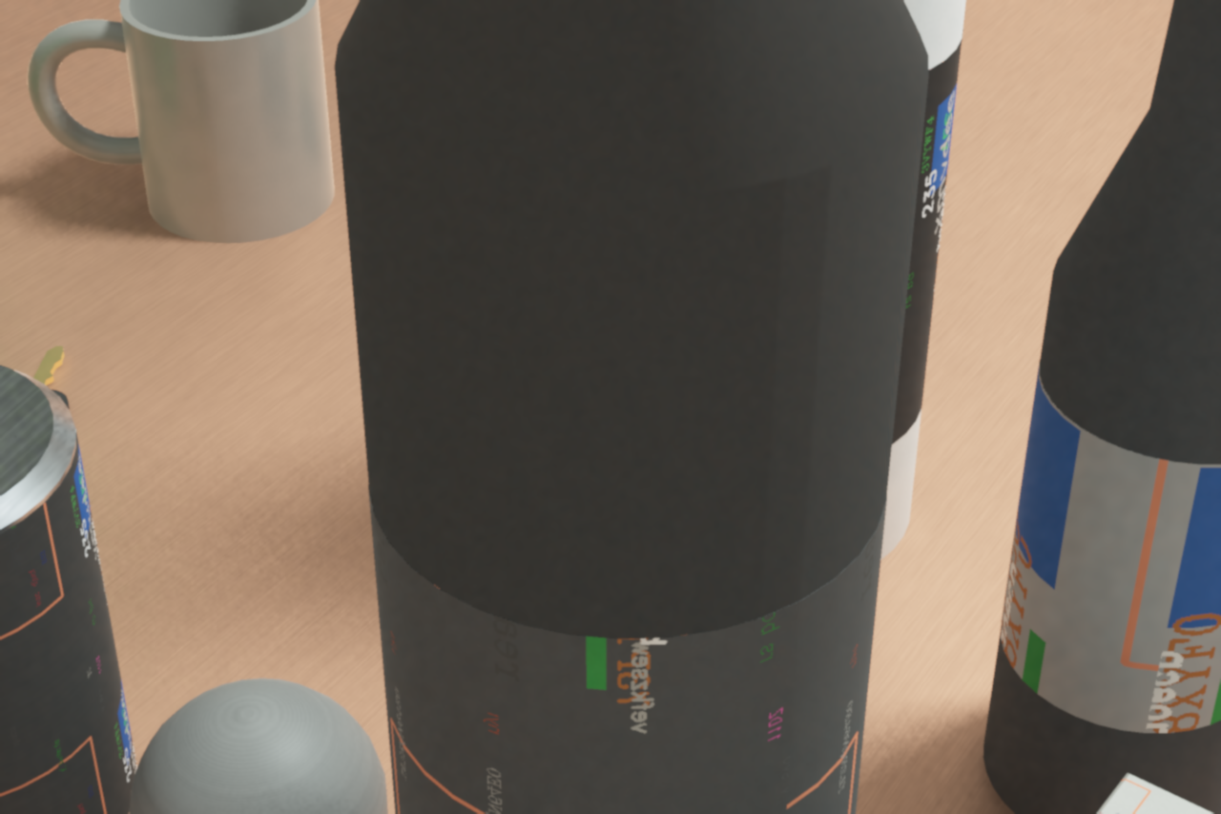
Compare the depth of pixel (40, 405) and the mug at (209, 111); which is closer to the camera? Pixel (40, 405)
Tell me the distance from the camera to pixel (370, 81). About 28.9 cm
How big is the depth gap between pixel (1003, 530) and pixel (863, 789)? About 8.3 cm
Looking at this photo, what's the depth of pixel (947, 811)? About 49.8 cm
Give me the direct distance from the mug at (209, 111) to pixel (863, 789). About 32.9 cm
What's the depth of pixel (317, 642) in this frame? About 54.7 cm
